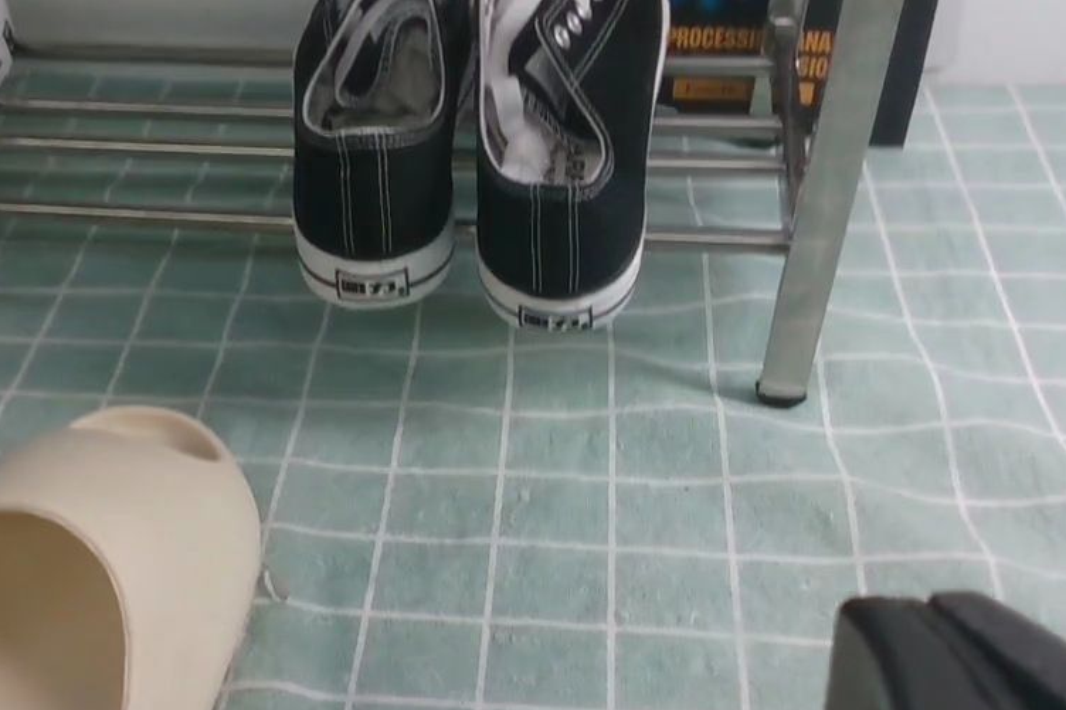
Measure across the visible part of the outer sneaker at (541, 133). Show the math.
Actual size ≈ 7.1 cm
Endpoints: (479, 133), (649, 133)
Size in pixels = 649 - 479 = 170 px
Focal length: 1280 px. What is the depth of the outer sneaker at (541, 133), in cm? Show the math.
Depth = focal length · actual size / size in pixels = 1280 · 7.1 / 170 = 53.5 cm
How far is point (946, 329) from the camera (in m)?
0.605
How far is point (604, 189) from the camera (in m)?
0.499
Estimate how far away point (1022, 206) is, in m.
0.668
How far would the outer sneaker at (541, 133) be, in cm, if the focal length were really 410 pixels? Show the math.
Depth = focal length · actual size / size in pixels = 410 · 7.1 / 170 = 17.1 cm
